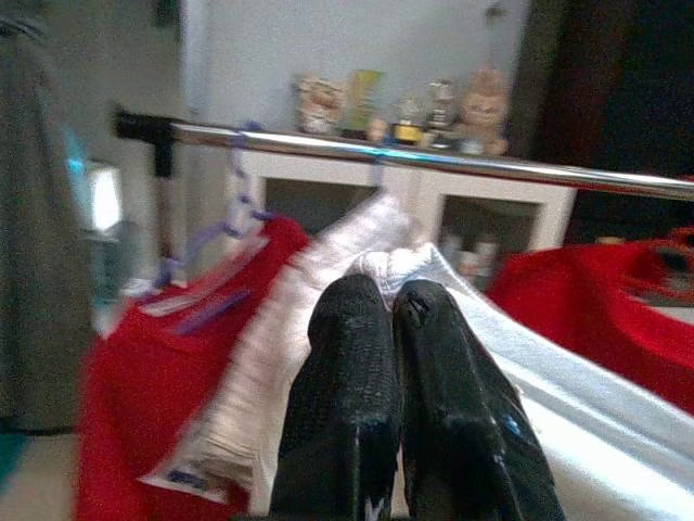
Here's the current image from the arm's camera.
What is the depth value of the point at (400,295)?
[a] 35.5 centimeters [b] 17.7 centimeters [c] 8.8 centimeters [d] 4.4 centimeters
[c] 8.8 centimeters

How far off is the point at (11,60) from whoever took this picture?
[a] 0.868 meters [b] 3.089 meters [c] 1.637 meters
[a] 0.868 meters

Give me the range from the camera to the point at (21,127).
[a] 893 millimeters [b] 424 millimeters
[a] 893 millimeters

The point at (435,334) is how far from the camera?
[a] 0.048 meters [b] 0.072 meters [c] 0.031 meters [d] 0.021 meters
[b] 0.072 meters

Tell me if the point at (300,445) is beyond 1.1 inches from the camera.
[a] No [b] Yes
[b] Yes

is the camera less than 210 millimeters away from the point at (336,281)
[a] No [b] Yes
[b] Yes

